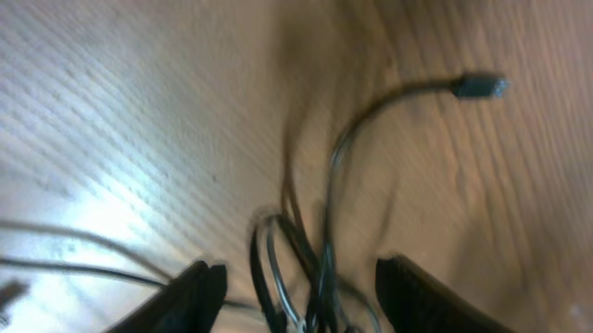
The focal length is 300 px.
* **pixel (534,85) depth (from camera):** 22.2 centimeters
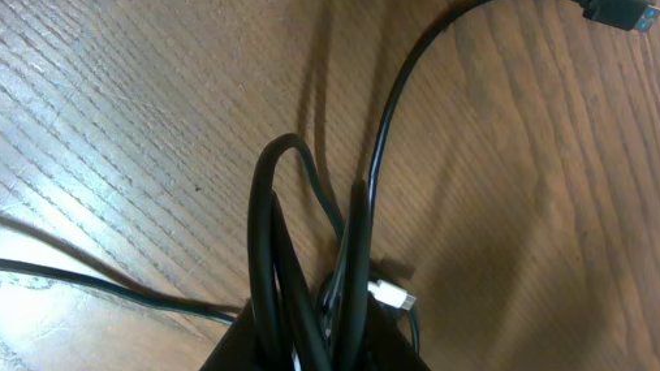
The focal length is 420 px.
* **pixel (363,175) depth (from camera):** 20.6 centimeters
